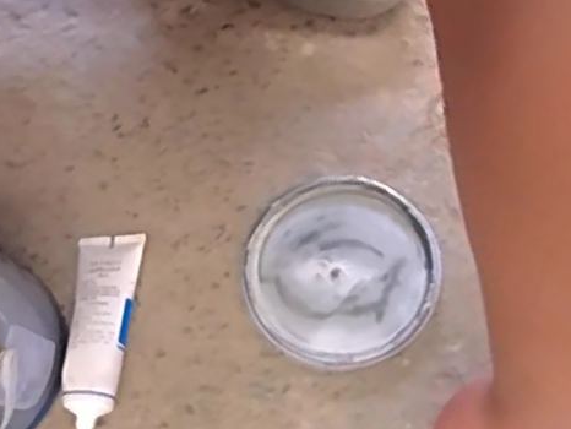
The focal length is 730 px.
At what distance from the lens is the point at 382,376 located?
525 millimetres

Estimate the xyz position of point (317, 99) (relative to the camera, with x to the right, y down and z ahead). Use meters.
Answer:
(0.026, -0.094, 0.602)

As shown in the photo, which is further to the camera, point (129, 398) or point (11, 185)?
point (11, 185)

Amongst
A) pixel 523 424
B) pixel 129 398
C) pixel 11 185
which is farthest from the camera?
pixel 11 185

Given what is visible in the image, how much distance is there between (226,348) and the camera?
53.9cm

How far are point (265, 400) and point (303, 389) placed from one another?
29 millimetres

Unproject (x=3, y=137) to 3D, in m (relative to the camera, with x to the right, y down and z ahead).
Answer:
(-0.237, -0.064, 0.610)

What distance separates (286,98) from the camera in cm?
60.6

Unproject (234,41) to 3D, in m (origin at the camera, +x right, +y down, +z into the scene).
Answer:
(-0.043, -0.147, 0.624)

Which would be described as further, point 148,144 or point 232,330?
point 148,144

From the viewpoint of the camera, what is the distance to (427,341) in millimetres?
544

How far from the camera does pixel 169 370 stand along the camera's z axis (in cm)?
53.7

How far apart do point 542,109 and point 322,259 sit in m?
0.357

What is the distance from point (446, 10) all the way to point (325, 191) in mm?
350

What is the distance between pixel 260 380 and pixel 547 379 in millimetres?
260

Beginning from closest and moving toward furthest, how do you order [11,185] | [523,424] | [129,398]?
[523,424]
[129,398]
[11,185]

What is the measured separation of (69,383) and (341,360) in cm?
19.3

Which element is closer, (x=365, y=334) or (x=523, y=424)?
(x=523, y=424)

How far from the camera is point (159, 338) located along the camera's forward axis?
0.546 m

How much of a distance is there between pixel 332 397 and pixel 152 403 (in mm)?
131

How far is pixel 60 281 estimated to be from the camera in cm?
56.5

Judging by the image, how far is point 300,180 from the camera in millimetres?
577

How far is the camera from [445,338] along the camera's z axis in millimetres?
543
